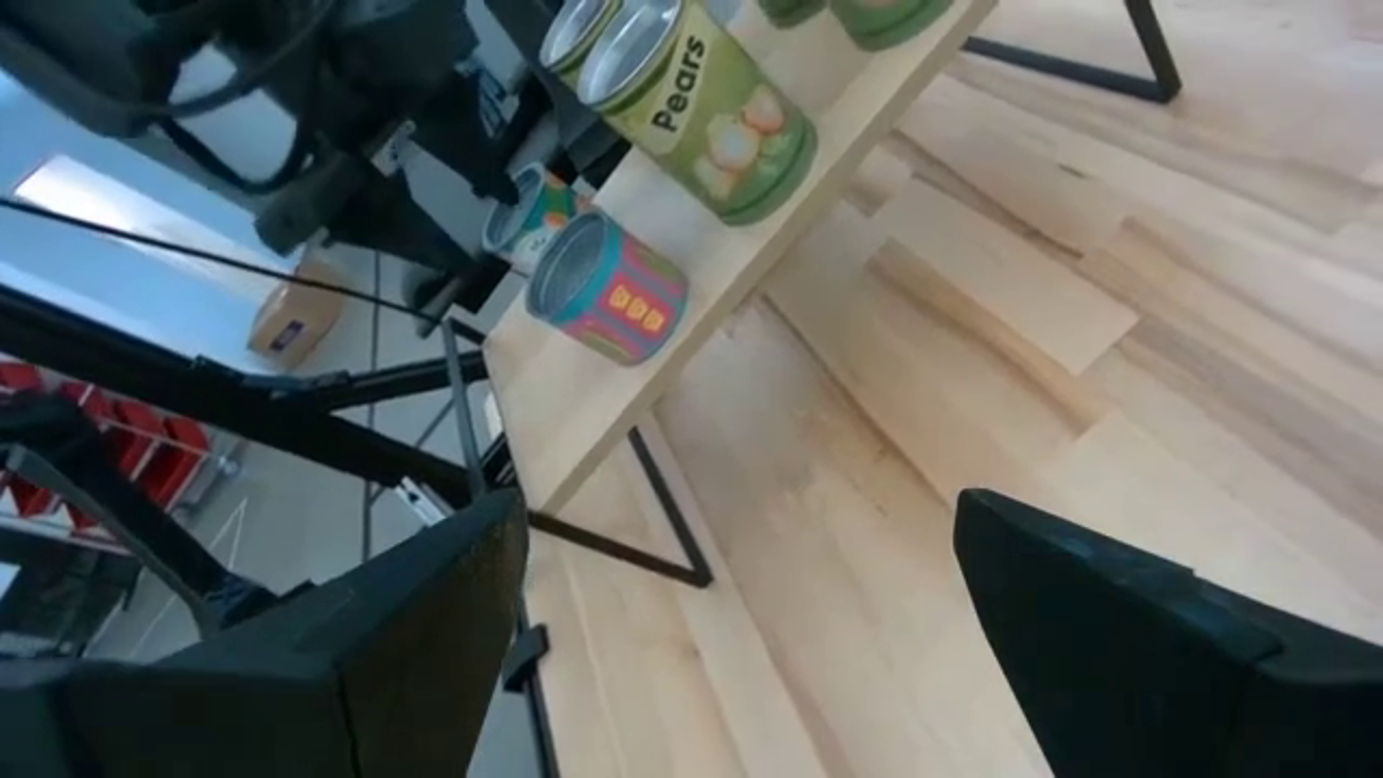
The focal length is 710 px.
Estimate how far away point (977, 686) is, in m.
0.331
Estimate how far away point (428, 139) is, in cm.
41.2
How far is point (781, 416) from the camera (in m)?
0.495
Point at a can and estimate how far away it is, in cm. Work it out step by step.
Location: (679, 89)
Opposite edges: (655, 160), (746, 56)
Apparent size = √((746 - 655)² + (160 - 56)²) = 138 px
True size ≈ 6.1 cm
Distance = focal length · true size / apparent size = 710 · 6.1 / 138 = 31.4 cm
